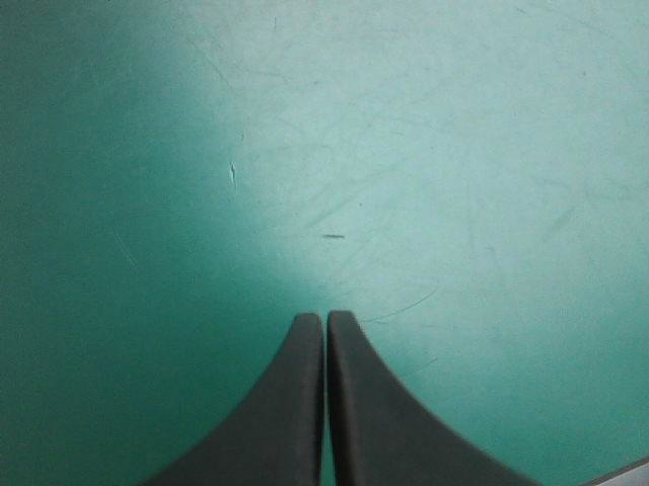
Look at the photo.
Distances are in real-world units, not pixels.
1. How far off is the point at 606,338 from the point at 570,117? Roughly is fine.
9 centimetres
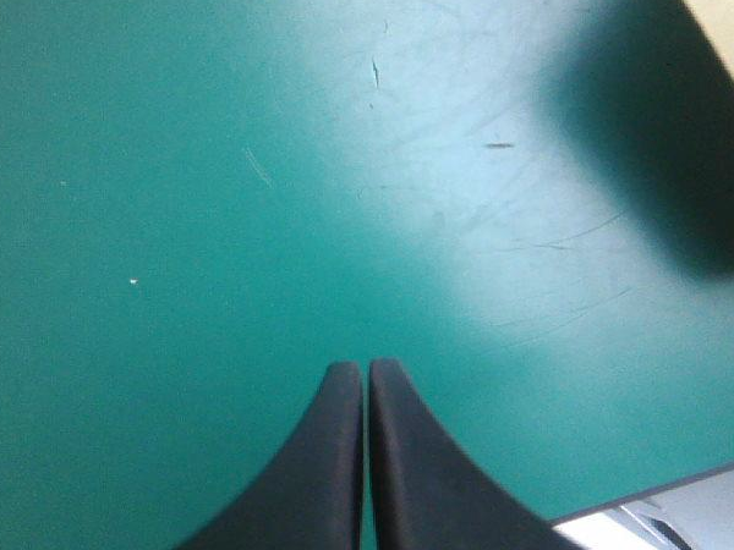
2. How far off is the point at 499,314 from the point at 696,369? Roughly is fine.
6 centimetres
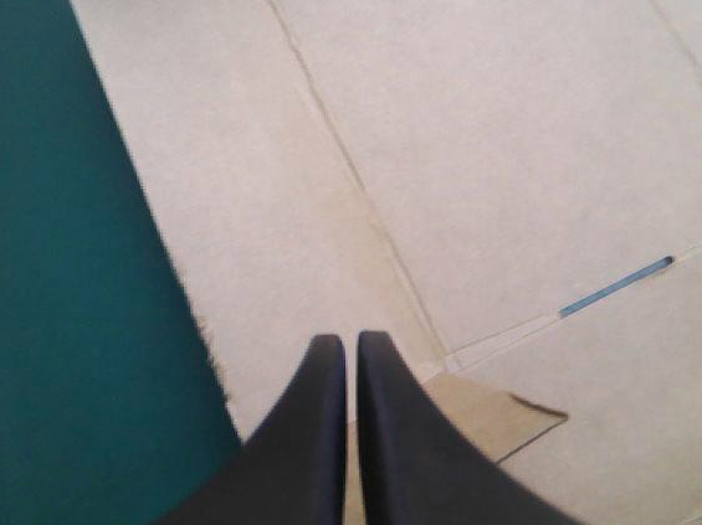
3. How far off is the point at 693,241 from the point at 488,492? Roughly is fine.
27 centimetres
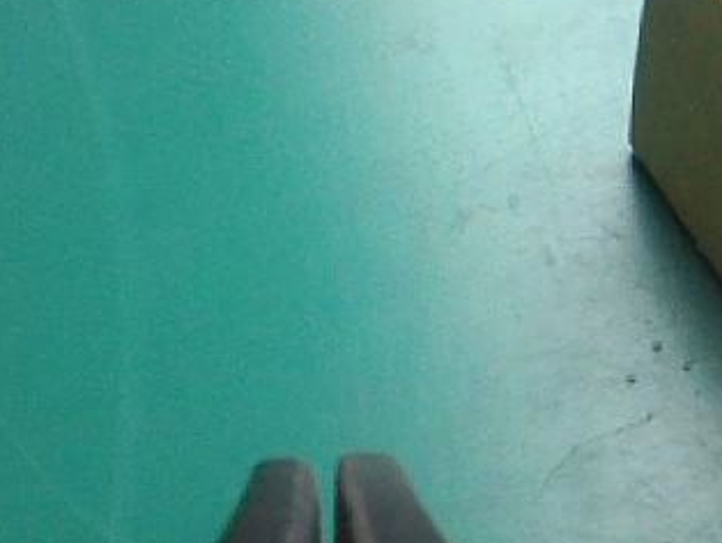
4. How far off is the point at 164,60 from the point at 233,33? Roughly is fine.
3 centimetres
